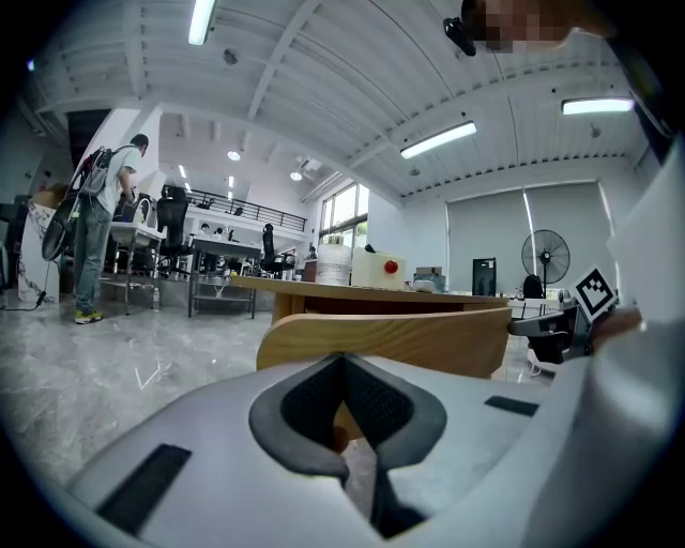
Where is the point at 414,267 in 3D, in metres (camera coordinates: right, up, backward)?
(1.796, 0.169, -3.740)

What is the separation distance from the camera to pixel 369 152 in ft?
7.79

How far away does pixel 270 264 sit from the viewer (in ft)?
9.22

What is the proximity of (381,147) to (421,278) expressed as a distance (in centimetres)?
249.2

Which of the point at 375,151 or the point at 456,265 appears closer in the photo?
the point at 375,151

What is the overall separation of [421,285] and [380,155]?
10.965ft

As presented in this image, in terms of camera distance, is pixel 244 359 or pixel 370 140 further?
pixel 370 140

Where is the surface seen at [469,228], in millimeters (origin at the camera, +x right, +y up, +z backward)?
(2816, 1002, -2940)

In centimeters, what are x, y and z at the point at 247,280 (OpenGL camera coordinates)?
(-13.3, -1.0, -21.1)

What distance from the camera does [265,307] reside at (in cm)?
210.2

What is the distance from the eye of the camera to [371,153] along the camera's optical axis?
239.3 cm

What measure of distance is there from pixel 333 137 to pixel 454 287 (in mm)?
3809

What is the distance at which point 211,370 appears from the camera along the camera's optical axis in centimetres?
56.5

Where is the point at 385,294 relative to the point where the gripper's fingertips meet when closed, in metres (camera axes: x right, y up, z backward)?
(0.054, 0.024, -0.108)

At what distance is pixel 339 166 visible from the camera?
275.6 centimetres

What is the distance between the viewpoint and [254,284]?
8.15 inches

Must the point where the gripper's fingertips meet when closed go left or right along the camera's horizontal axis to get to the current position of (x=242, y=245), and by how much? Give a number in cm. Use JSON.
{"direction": "left", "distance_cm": 103.9}

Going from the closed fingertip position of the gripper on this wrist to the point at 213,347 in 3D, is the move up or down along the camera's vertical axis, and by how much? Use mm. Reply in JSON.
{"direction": "down", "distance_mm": 403}

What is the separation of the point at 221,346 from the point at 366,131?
328.8 cm

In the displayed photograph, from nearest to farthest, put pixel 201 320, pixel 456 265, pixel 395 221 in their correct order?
pixel 201 320 < pixel 456 265 < pixel 395 221

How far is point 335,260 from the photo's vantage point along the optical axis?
289 mm

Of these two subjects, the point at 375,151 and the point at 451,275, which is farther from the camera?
the point at 451,275

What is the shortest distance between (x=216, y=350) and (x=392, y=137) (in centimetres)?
328.2

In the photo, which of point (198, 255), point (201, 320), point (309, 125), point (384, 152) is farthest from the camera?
point (384, 152)

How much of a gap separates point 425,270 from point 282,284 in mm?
3814

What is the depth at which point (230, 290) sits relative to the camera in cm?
175.1

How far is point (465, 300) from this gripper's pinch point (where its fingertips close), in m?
0.33
